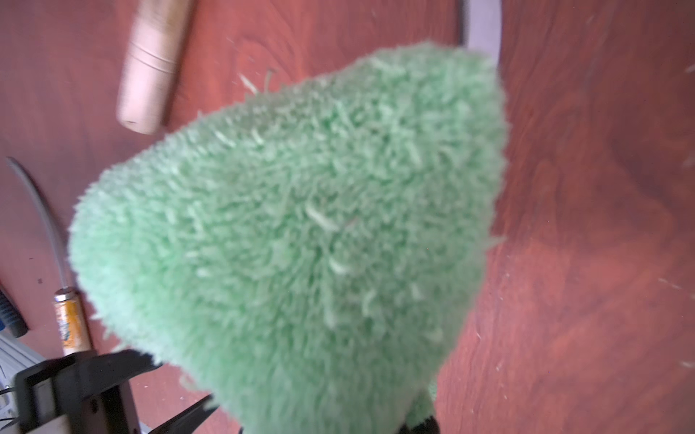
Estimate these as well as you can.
Prompt: Distance of the surface at (233, 82) from the lens in millimeters? A rough figure will do.
Response: 151 millimetres.

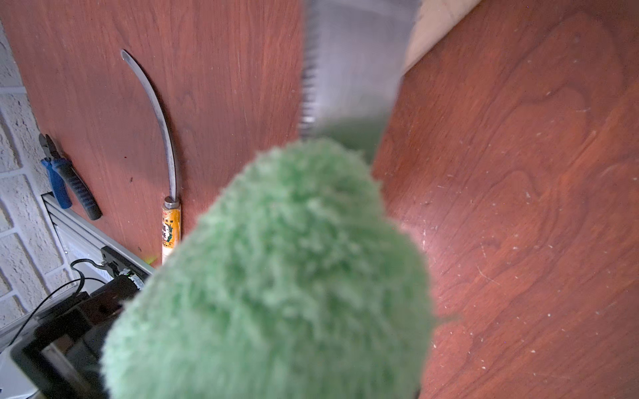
Prompt: Distance of the surface at (518, 263) from the lens in millimeters? A rough figure will do.
Response: 159 millimetres.

